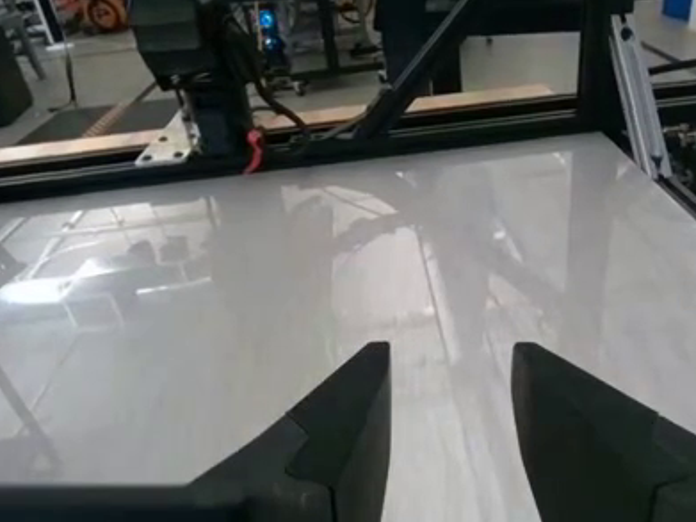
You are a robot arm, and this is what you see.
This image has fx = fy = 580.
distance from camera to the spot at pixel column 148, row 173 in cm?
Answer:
56.0 cm or so.
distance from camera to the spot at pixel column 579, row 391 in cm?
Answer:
8.0 cm or so.
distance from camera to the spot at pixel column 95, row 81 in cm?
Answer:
382.1 cm or so.
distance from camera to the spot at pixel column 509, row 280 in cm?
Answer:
35.2 cm or so.
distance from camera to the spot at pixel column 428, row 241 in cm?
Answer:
40.6 cm or so.
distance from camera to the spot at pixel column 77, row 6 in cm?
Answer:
405.4 cm or so.
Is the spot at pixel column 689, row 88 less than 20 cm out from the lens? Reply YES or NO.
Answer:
NO
